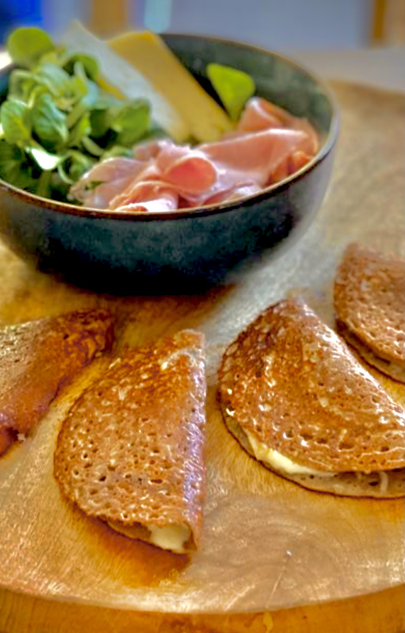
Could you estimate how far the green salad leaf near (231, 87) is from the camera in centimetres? That's 64.4 cm.
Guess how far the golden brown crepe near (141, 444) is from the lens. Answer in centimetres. I'd say 48.7 cm.
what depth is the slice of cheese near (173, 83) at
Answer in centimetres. About 65.4 cm.
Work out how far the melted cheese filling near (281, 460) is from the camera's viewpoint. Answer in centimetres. The depth is 49.0 cm.
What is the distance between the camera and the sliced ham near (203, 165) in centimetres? Roughly 55.9 cm from the viewpoint.
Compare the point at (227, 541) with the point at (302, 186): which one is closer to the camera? It's the point at (227, 541).
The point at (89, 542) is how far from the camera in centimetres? I'd say 46.8 cm.
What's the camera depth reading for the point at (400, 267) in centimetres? Its depth is about 56.7 cm.
